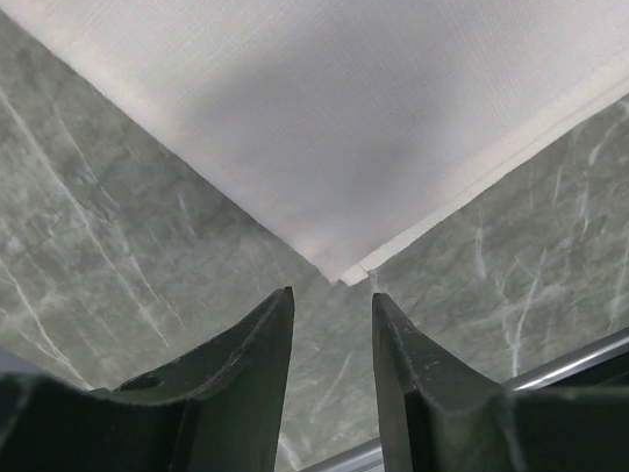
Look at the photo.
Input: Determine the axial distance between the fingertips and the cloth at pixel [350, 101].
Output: approximately 4.6 cm
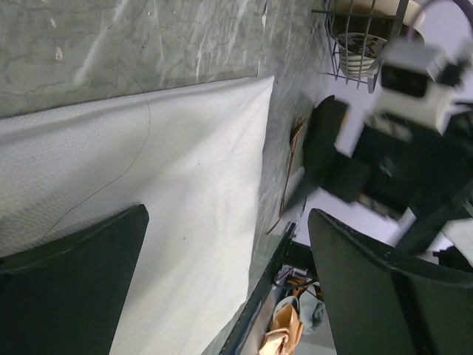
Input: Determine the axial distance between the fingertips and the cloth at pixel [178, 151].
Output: approximately 3.8 cm
